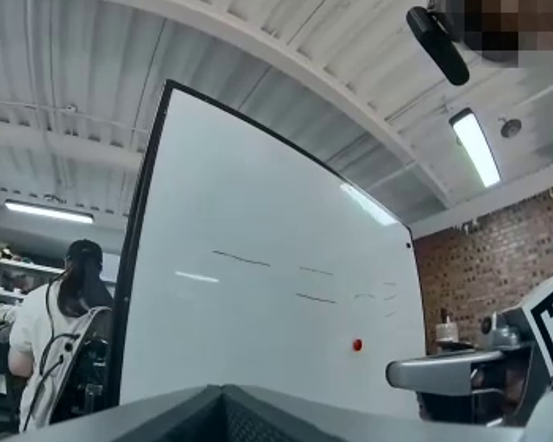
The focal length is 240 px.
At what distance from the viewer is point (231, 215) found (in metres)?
0.48

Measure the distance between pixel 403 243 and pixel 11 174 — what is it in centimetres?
460.9

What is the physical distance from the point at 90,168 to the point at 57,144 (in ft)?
2.33

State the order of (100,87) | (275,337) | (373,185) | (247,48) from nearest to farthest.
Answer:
(275,337)
(247,48)
(100,87)
(373,185)

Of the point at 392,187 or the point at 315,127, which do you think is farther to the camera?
the point at 392,187

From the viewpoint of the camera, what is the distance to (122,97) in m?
1.82

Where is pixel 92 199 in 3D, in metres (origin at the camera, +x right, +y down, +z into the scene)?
(-2.932, -0.461, 3.174)

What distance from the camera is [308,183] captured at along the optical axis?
2.420ft

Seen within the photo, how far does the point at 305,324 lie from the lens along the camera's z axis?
51.0 centimetres

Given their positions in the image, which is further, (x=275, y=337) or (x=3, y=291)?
(x=3, y=291)

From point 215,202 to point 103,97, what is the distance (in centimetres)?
224.9

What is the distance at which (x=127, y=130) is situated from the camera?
2174mm

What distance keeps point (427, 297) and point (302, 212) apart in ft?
12.12

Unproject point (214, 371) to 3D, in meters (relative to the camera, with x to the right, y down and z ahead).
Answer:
(-0.093, 0.244, 0.326)

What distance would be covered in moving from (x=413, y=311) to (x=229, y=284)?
3.273ft

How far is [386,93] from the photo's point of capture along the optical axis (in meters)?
2.15

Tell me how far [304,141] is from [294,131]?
184 millimetres

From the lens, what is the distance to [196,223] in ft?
1.36

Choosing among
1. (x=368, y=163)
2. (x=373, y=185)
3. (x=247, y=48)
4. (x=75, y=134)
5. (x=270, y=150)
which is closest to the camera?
(x=270, y=150)

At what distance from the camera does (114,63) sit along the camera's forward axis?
1.54 m

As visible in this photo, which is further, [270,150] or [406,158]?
[406,158]

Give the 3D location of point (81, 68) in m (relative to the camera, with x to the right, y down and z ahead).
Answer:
(-1.528, -1.390, 1.469)

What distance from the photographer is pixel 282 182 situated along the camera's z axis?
0.64 meters
